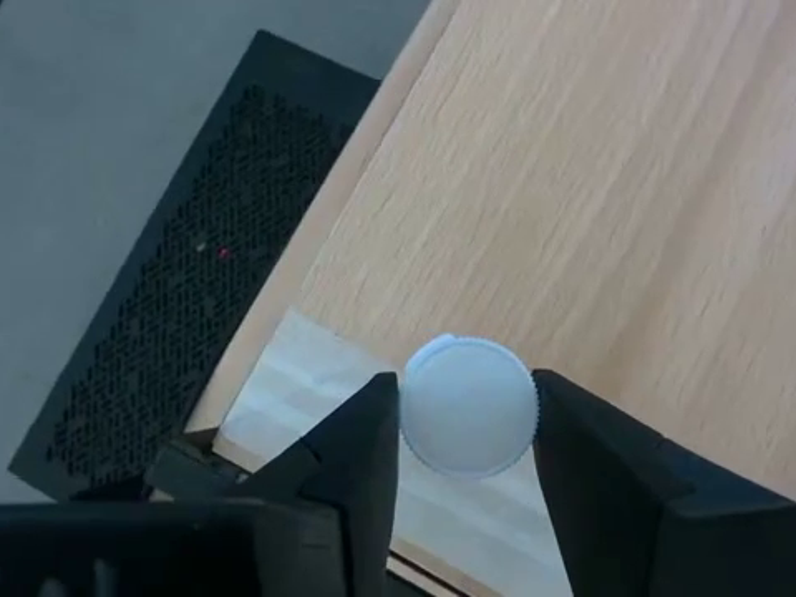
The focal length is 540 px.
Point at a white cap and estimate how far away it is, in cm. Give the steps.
Position in the image: (468, 390)
Edges: (462, 477), (475, 338)
Span in pixels = √((475 − 462)² + (477 − 338)²) = 140 px
True span ≈ 2.7 cm
Distance from the camera = focal length × true span / span in pixels = 540 × 2.7 / 140 = 10.4 cm
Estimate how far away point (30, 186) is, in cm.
123.9
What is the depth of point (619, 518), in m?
0.069
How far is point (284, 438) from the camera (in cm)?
16.7
